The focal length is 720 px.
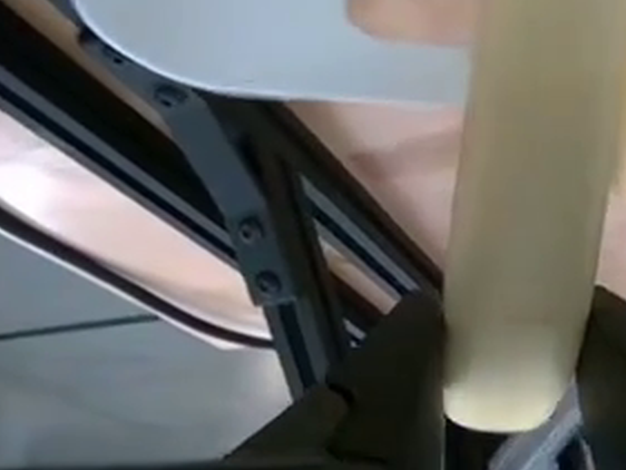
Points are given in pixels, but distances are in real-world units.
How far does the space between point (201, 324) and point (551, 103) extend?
389mm

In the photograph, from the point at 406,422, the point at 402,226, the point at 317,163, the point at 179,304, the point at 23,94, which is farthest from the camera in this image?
the point at 179,304

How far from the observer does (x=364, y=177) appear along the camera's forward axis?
0.970 feet

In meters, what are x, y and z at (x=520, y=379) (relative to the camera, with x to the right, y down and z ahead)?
(0.026, 0.019, 0.090)

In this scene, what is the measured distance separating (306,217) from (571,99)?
0.606ft

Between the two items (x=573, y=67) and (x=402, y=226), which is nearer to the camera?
(x=573, y=67)

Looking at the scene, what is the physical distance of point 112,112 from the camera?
10.58 inches

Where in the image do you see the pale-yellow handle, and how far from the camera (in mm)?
[504,375], 90 mm

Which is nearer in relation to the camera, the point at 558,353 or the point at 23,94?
the point at 558,353

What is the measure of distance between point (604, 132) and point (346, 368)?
0.135 ft

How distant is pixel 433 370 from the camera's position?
3.23 inches

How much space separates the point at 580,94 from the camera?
3.14 inches

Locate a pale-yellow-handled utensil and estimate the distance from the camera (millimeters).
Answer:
(526,112), 81 millimeters

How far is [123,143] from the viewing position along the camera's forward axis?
276 millimetres

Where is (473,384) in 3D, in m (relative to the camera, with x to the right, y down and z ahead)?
(0.021, 0.019, 0.092)

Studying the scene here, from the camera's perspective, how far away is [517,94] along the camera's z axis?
81 mm

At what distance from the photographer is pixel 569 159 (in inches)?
3.21

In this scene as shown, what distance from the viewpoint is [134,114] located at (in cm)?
27.8
